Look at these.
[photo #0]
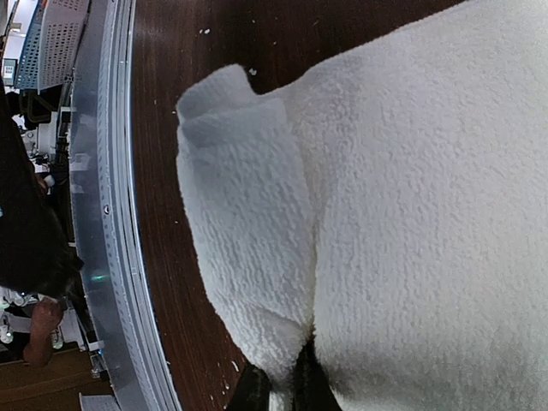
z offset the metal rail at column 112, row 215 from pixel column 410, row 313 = 198 millimeters.
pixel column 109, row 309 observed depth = 352 millimeters.
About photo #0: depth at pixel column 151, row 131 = 183 millimeters.
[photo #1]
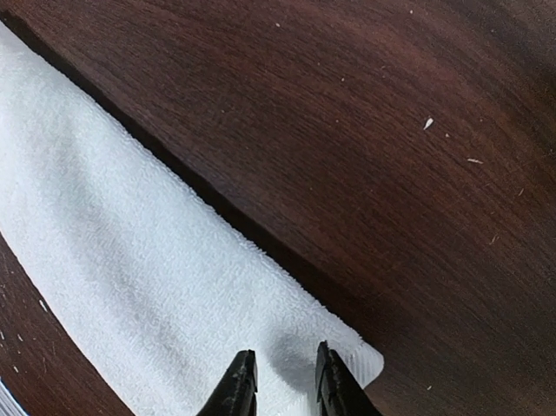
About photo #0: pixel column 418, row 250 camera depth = 63 millimeters.
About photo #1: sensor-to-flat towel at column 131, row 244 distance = 115 millimeters.
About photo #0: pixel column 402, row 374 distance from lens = 65 millimeters.
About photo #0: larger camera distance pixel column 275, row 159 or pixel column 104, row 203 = Pixel column 104, row 203.
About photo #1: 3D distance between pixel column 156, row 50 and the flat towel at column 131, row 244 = 89 millimeters.
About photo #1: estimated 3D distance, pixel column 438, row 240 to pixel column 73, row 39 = 217 millimeters.
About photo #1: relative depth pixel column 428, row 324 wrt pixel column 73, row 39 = -23 millimeters.
